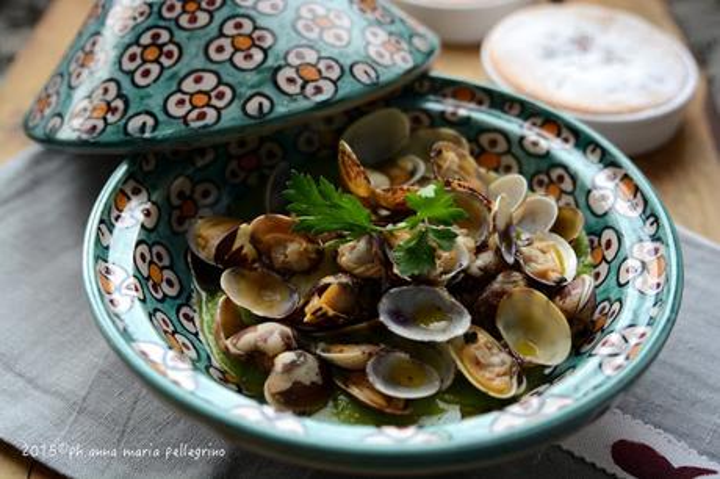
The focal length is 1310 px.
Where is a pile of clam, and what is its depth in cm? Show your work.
Position in the image: (388, 309)
Edge pixels: (201, 287), (576, 265)
Span in the image = √((576 - 201)² + (287 - 265)²) = 376 px
Physical span ≈ 15.2 cm
Depth = focal length × physical span / span in the image = 1310 × 15.2 / 376 = 53.0 cm
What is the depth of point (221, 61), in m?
0.584
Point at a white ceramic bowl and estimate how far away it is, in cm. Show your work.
Position in the image: (620, 124)
Edge pixels: (486, 72), (681, 119)
Span in the image = √((681 - 486)² + (119 - 72)²) = 201 px
Physical span ≈ 10.8 cm
Depth = focal length × physical span / span in the image = 1310 × 10.8 / 201 = 70.4 cm
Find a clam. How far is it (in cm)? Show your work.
Position in the image: (423, 313)
Edge pixels: (378, 306), (468, 321)
Span in the image = √((468 - 378)² + (321 - 306)²) = 91 px
Physical span ≈ 3.6 cm
Depth = focal length × physical span / span in the image = 1310 × 3.6 / 91 = 51.8 cm
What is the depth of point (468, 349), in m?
0.512
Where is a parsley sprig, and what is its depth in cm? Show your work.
Position in the image: (359, 219)
Edge pixels: (285, 198), (456, 235)
Span in the image = √((456 - 285)² + (235 - 198)²) = 175 px
Physical span ≈ 7.1 cm
Depth = focal length × physical span / span in the image = 1310 × 7.1 / 175 = 53.1 cm
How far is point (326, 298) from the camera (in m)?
0.513
